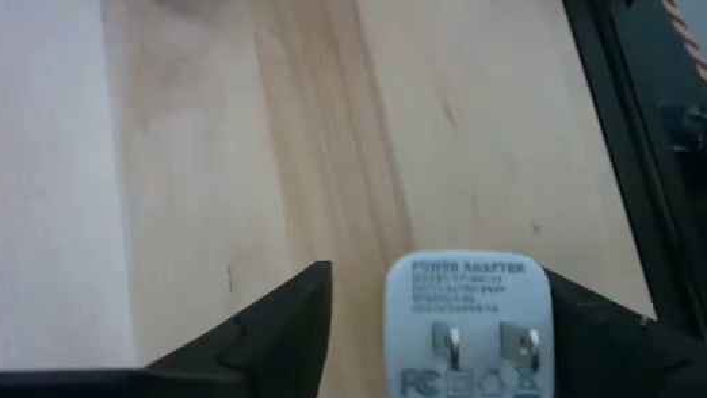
pixel (515, 348) to the white power adapter at (466, 340) straight line - 10 mm
camera distance pixel (75, 180) minus the white power adapter at (466, 340) - 45 mm
camera-nearest of pixel (102, 391) and pixel (163, 34) - pixel (102, 391)
larger camera distance pixel (515, 348) or pixel (553, 69) - pixel (553, 69)
depth of pixel (369, 113) - 141 mm
3D distance between pixel (553, 69) and pixel (369, 113) - 64 mm
